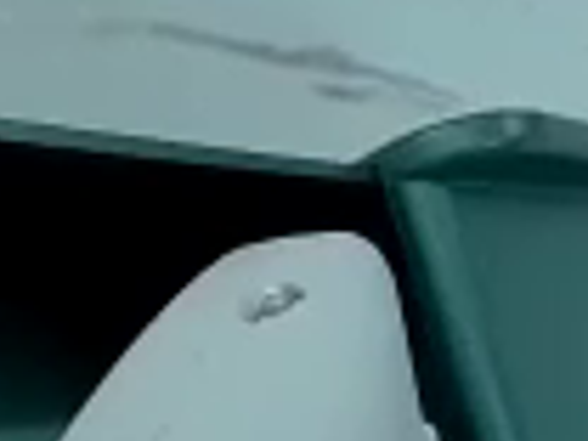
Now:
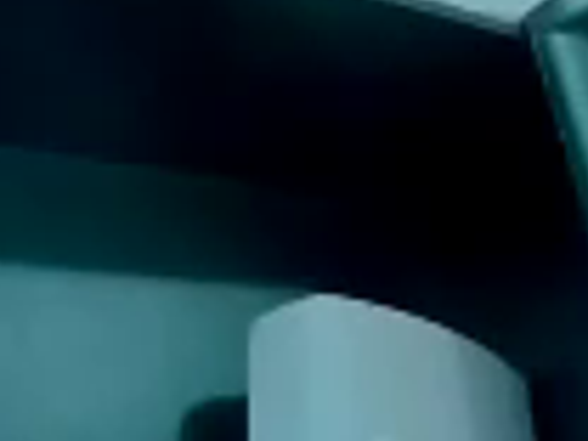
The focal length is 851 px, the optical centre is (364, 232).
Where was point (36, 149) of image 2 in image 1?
out of view
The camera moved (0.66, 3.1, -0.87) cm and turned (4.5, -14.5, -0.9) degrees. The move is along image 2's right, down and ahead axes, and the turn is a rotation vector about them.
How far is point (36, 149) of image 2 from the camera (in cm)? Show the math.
In image 1: out of view, so can't triangulate
Depth by eye ≈ 13.5 cm
